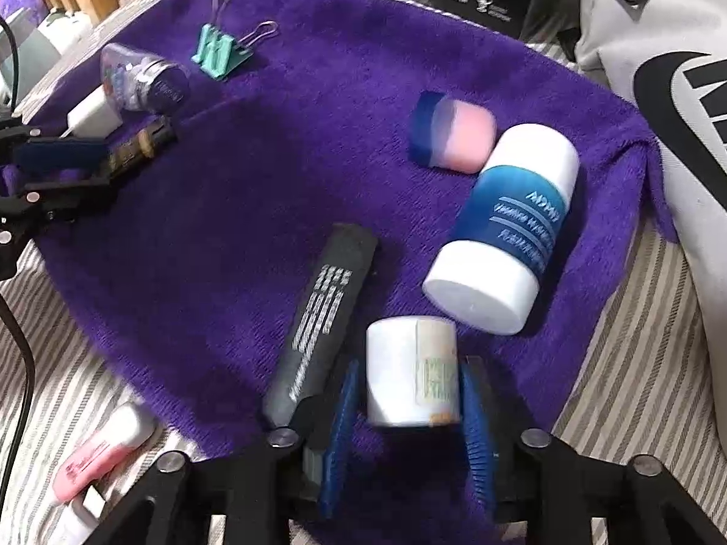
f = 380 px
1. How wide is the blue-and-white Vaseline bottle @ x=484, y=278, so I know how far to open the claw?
3.2 centimetres
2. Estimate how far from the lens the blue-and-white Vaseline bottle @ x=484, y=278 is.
10.7 centimetres
